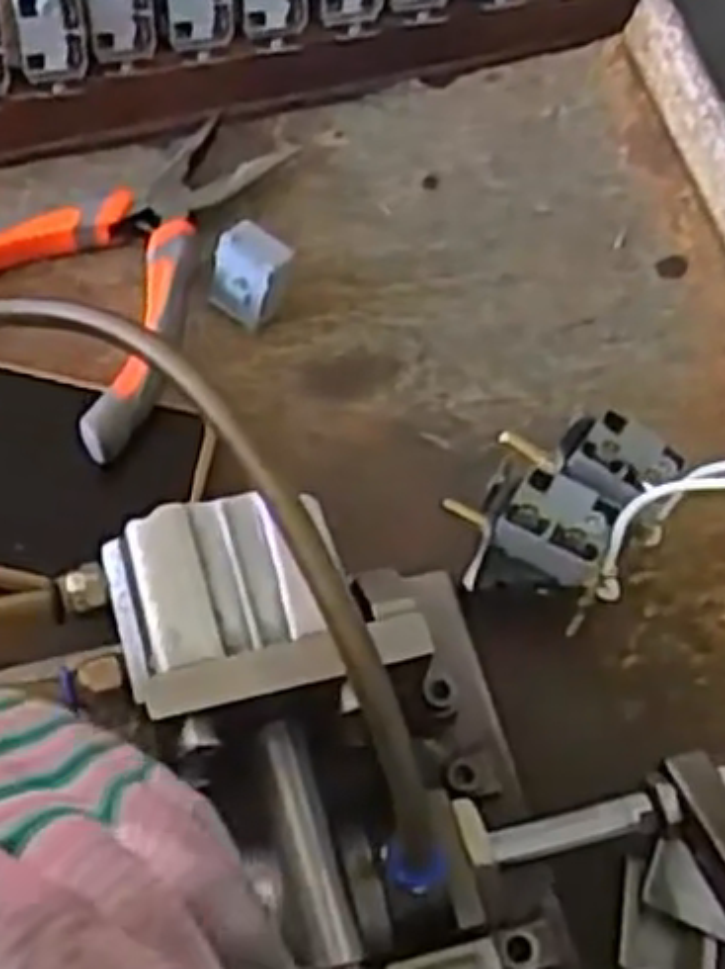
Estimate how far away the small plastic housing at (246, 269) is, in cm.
46.2
